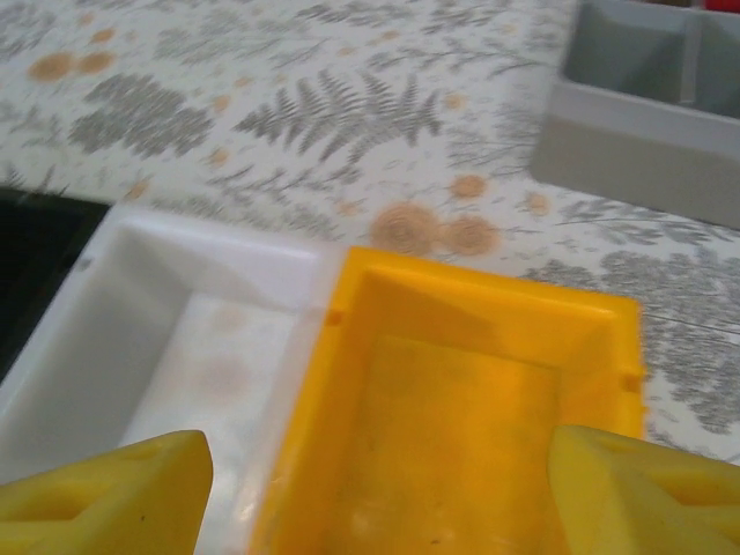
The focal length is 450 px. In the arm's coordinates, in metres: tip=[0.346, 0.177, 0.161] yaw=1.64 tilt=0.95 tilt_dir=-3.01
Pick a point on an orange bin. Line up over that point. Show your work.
Orange bin: at (464, 439)
Spot straight below the gripper: (405, 495)
Gap right in the picture ≈ 0.031 m
Gap up in the picture ≈ 0.025 m
Picture right, in the arm's axes = (cos(yaw), sin(yaw)) = (cos(1.64), sin(1.64)) = (-0.069, 0.998)
Picture up, in the arm's axes = (-sin(yaw), cos(yaw)) = (-0.998, -0.069)
Move = gap right * picture right + gap up * picture up = 0.031 * (-0.069, 0.998) + 0.025 * (-0.998, -0.069) = (-0.027, 0.029) m
Target = tip + move = (0.346, 0.177) + (-0.027, 0.029) = (0.319, 0.206) m
Distance to move = sqrt((-0.027)^2 + 0.029^2) = 0.040 m
Lined up before moving (within 0.02 m)? 0.040 >= 0.02, so no
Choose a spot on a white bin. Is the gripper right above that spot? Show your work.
White bin: at (174, 335)
Spot straight below the gripper: (405, 495)
Gap right in the picture ≈ -0.129 m
Gap up in the picture ≈ 0.086 m
Picture right, in the arm's axes = (cos(yaw), sin(yaw)) = (cos(1.64), sin(1.64)) = (-0.069, 0.998)
Picture up, in the arm's axes = (-sin(yaw), cos(yaw)) = (-0.998, -0.069)
Move = gap right * picture right + gap up * picture up = -0.129 * (-0.069, 0.998) + 0.086 * (-0.998, -0.069) = (-0.077, -0.135) m
Target = tip + move = (0.346, 0.177) + (-0.077, -0.135) = (0.269, 0.042) m
Distance to move = sqrt((-0.077)^2 + (-0.135)^2) = 0.155 m
Lined up (within 0.02 m)? 0.155 >= 0.02, so no
